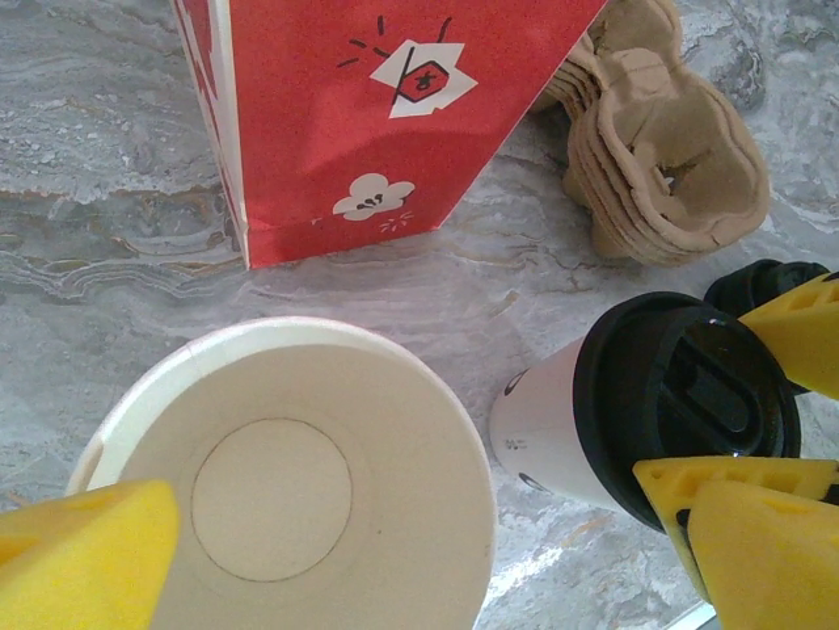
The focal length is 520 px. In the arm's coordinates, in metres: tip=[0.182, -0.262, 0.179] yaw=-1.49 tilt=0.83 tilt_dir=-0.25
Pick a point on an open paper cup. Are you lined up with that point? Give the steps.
Open paper cup: pixel (282, 486)
Going straight down, the gripper lands at: (328, 497)
Error right in the picture ≈ -0.018 m
Error up in the picture ≈ 0.004 m
Picture right, in the arm's axes = (cos(yaw), sin(yaw)) = (cos(-1.49), sin(-1.49)) = (0.081, -0.997)
Picture up, in the arm's axes = (-sin(yaw), cos(yaw)) = (0.997, 0.081)
Move = error right * picture right + error up * picture up = -0.018 * (0.081, -0.997) + 0.004 * (0.997, 0.081) = (0.003, 0.018) m
New position = tip + move = (0.182, -0.262) + (0.003, 0.018) = (0.185, -0.244) m
Length of the move = sqrt(0.003^2 + 0.018^2) = 0.018 m
Lined up (within 0.02 m)? 0.018 < 0.02, so yes
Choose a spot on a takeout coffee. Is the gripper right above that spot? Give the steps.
Takeout coffee: pixel (682, 394)
Going straight down, the gripper lands at: (328, 497)
Error right in the picture ≈ 0.106 m
Error up in the picture ≈ 0.034 m
Picture right, in the arm's axes = (cos(yaw), sin(yaw)) = (cos(-1.49), sin(-1.49)) = (0.081, -0.997)
Picture up, in the arm's axes = (-sin(yaw), cos(yaw)) = (0.997, 0.081)
Move = error right * picture right + error up * picture up = 0.106 * (0.081, -0.997) + 0.034 * (0.997, 0.081) = (0.042, -0.103) m
New position = tip + move = (0.182, -0.262) + (0.042, -0.103) = (0.224, -0.365) m
Length of the move = sqrt(0.042^2 + (-0.103)^2) = 0.111 m
Lined up (within 0.02 m)? 0.111 >= 0.02, so no
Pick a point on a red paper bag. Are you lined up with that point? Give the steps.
Red paper bag: pixel (354, 118)
Going straight down, the gripper lands at: (328, 497)
Error right in the picture ≈ -0.011 m (measured parallel to the ground, though from here the point appears right of the landing spot)
Error up in the picture ≈ 0.117 m
Picture right, in the arm's axes = (cos(yaw), sin(yaw)) = (cos(-1.49), sin(-1.49)) = (0.081, -0.997)
Picture up, in the arm's axes = (-sin(yaw), cos(yaw)) = (0.997, 0.081)
Move = error right * picture right + error up * picture up = -0.011 * (0.081, -0.997) + 0.117 * (0.997, 0.081) = (0.116, 0.020) m
New position = tip + move = (0.182, -0.262) + (0.116, 0.020) = (0.298, -0.242) m
Length of the move = sqrt(0.116^2 + 0.020^2) = 0.118 m
Lined up (within 0.02 m)? 0.118 >= 0.02, so no
